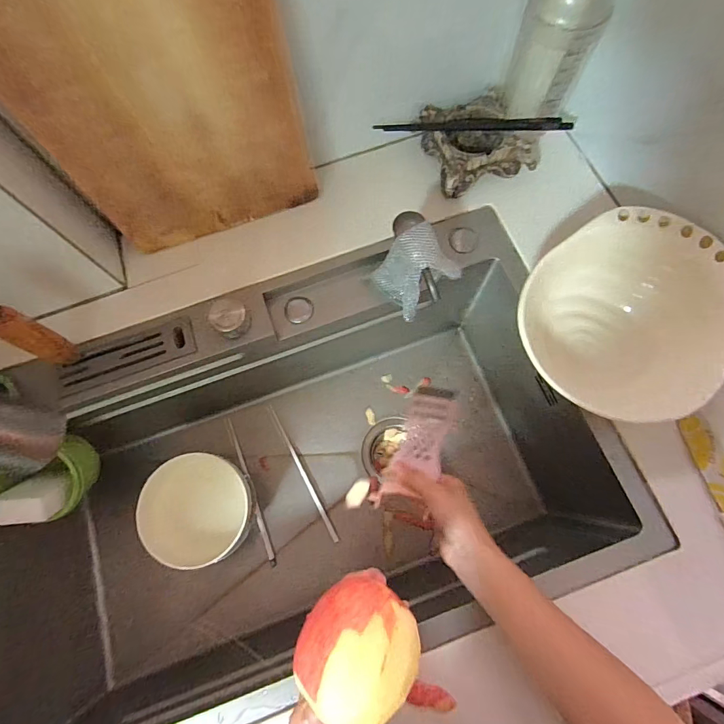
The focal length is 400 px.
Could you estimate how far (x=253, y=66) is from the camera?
0.381 m

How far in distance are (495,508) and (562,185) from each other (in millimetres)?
473

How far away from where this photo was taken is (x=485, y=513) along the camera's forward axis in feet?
2.009

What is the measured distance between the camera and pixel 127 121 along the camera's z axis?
0.389 meters

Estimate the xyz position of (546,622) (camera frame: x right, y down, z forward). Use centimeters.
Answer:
(15.7, 22.2, 33.9)

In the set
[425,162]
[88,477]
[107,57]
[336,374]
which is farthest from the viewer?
[336,374]

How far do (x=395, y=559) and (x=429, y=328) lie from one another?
375 millimetres

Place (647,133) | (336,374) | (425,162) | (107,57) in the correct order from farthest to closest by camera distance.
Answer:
(336,374), (425,162), (647,133), (107,57)

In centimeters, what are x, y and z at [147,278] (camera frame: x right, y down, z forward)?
(-28.3, -11.0, 52.5)

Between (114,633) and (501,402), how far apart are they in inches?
26.31

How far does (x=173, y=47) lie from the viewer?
34.7 cm

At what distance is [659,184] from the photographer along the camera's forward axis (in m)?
0.469

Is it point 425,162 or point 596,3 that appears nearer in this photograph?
point 596,3

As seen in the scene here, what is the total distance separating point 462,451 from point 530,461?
0.103m

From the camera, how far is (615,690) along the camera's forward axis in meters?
0.306

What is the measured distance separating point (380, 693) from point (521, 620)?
0.611 ft

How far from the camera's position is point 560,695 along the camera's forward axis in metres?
0.328

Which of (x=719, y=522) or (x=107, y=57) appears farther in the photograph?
(x=719, y=522)

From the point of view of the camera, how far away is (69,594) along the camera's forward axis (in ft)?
1.728

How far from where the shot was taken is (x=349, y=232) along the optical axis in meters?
0.614

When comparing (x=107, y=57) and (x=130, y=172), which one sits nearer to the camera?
(x=107, y=57)

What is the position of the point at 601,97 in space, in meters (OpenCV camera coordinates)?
(0.310, -0.341, 0.515)

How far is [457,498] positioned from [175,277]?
17.30 inches
